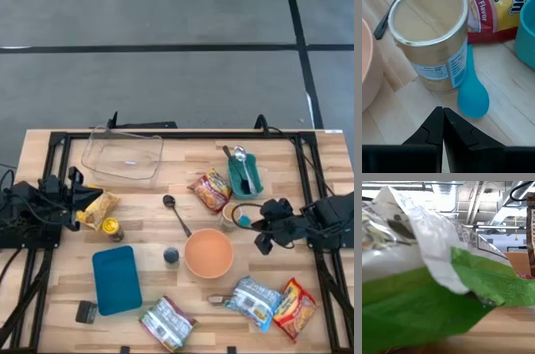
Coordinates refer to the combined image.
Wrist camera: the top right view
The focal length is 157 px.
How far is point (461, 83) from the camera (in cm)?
19.4
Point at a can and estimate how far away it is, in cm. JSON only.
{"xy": [430, 42], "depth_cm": 10.3}
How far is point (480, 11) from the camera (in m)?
0.19
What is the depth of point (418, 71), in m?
0.15
